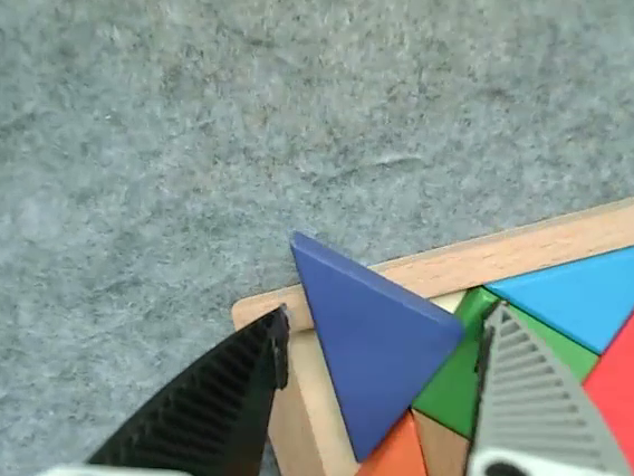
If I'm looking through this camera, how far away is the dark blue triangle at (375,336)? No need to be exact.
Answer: 5 inches.
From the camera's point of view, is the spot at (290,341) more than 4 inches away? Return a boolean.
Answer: true
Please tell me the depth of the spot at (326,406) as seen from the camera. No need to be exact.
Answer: The spot at (326,406) sits about 5 inches away.
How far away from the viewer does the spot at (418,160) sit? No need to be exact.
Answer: Depth: 5 inches.
